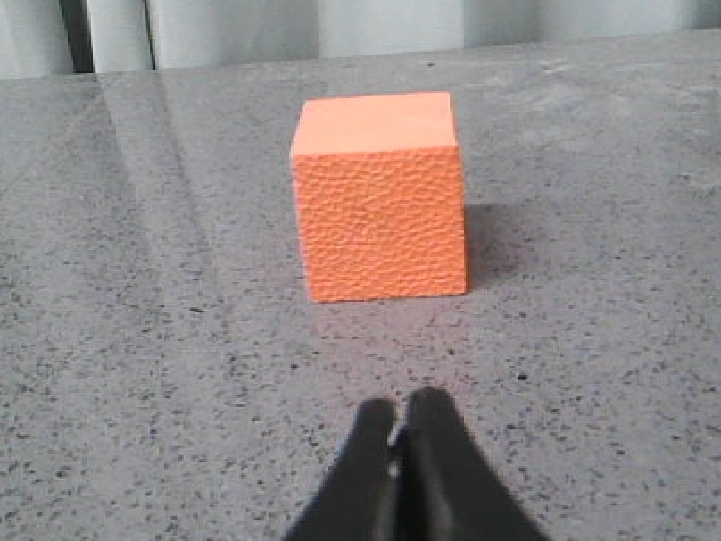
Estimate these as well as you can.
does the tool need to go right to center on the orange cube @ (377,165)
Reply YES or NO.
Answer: NO
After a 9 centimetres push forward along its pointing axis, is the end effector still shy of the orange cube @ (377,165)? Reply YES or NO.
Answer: YES
